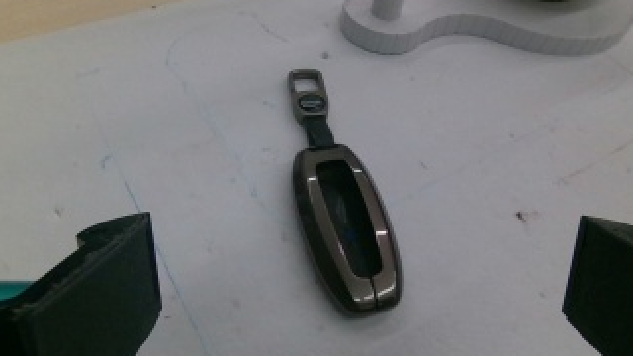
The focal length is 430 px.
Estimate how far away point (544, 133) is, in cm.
26.5
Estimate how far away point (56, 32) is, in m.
0.269
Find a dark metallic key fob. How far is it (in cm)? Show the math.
Pixel: (349, 234)
Opposite edges: (297, 205), (371, 178)
Span in pixels = sqrt((371 - 297)^2 + (205 - 178)^2) = 79 px
True span ≈ 3.8 cm
Distance = focal length * true span / span in pixels = 430 * 3.8 / 79 = 20.7 cm
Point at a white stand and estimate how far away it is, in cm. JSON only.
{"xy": [455, 2], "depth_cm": 30.8}
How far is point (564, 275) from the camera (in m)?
0.211
